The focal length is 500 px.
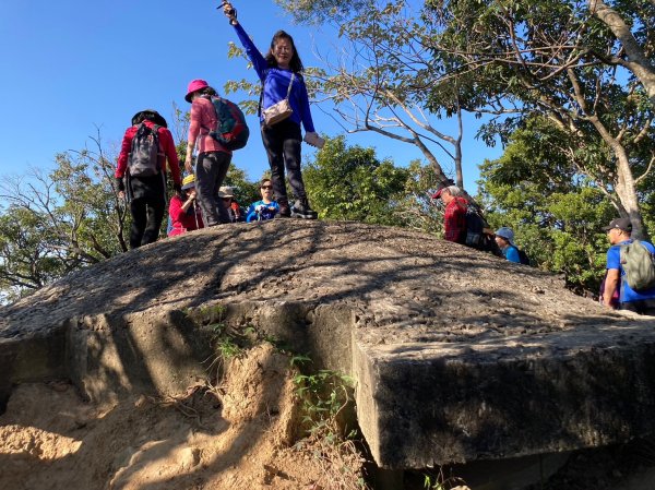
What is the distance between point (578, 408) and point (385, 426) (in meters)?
0.77

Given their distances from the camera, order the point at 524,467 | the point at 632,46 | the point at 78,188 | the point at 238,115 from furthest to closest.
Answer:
the point at 78,188 > the point at 632,46 > the point at 238,115 > the point at 524,467

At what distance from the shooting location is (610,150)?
36.0 ft

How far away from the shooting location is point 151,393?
277 centimetres

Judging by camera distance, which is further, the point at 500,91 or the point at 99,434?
the point at 500,91

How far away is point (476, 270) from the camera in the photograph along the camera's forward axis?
351 centimetres

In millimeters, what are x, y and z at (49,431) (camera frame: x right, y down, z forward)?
(-1514, 1017, 2715)

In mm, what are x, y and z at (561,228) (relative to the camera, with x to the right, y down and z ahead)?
(7196, -503, 15312)

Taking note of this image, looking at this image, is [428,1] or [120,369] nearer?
[120,369]

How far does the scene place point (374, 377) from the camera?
1.95 meters

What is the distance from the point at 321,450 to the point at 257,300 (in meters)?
0.88

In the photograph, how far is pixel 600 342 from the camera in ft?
7.00

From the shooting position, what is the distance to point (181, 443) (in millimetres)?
2432

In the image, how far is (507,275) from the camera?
11.5 ft

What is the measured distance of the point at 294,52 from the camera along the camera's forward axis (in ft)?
15.0

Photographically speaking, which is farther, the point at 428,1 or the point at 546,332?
the point at 428,1

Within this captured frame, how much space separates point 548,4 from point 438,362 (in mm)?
7222

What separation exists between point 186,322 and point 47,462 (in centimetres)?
99

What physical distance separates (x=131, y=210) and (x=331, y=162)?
12.8 m

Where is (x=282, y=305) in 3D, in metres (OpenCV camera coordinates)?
(-0.25, 0.33, 2.71)

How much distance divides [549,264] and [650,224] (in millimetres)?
3099

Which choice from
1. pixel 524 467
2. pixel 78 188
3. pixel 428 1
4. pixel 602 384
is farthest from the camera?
pixel 78 188

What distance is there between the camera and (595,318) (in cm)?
281
